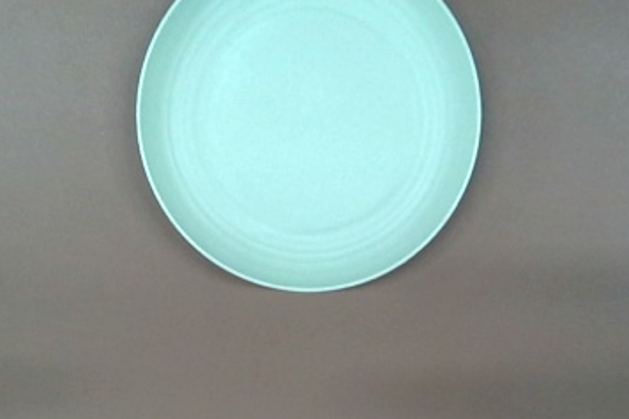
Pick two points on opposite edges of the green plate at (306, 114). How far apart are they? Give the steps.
True size ≈ 22.8 cm
Edge pixels: (136, 114), (481, 114)
Size in pixels = 481 - 136 = 345 px
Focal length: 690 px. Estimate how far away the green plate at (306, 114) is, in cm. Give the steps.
Depth = focal length × true size / size in pixels = 690 × 22.8 / 345 = 45.6 cm
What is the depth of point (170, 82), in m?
0.46
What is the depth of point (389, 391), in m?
0.52
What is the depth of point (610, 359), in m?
0.51
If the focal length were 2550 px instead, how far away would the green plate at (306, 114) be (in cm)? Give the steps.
Depth = focal length × true size / size in pixels = 2550 × 22.8 / 345 = 168.5 cm
